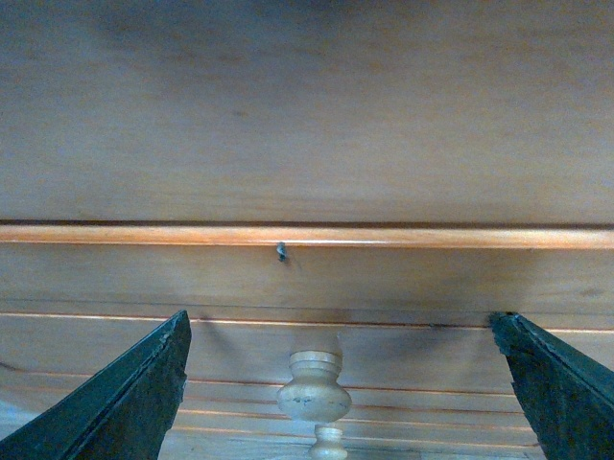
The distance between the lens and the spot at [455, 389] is 13.9 cm.
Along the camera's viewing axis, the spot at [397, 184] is 6.5 cm out.
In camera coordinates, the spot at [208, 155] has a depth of 6.3 cm.
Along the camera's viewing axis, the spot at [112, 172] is 6.7 cm out.
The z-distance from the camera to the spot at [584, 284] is 8.3 cm.
